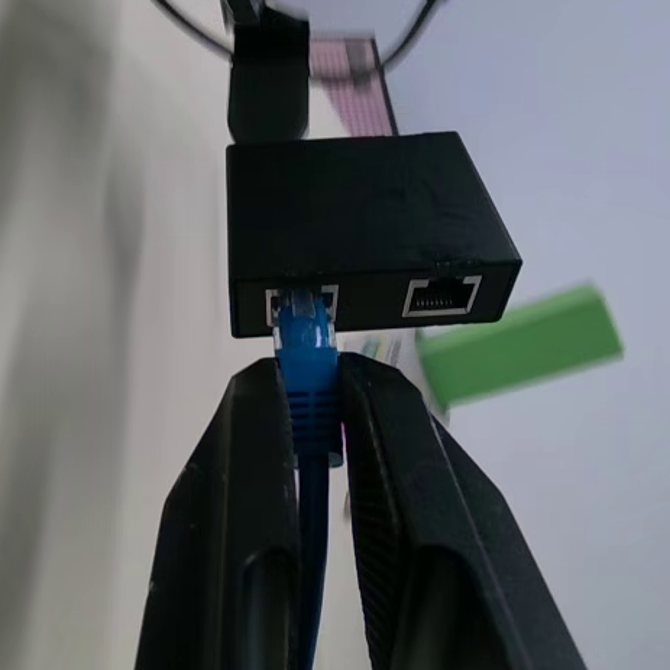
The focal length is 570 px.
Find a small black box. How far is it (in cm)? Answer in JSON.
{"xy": [389, 222], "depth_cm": 12.0}
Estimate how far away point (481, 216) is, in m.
0.122
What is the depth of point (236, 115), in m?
0.186
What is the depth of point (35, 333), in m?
0.194
